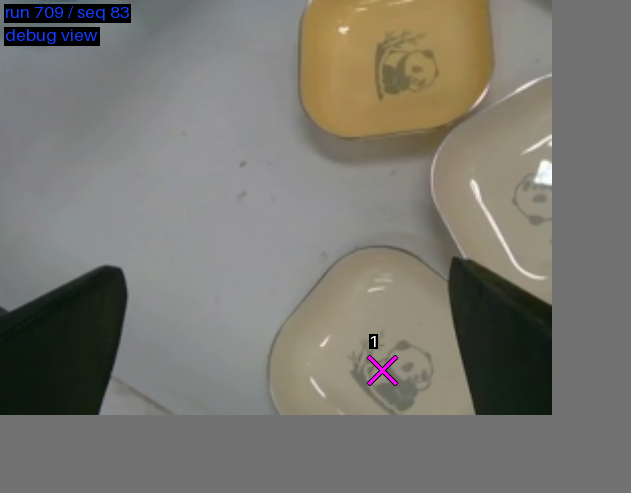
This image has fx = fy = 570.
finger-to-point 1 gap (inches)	11
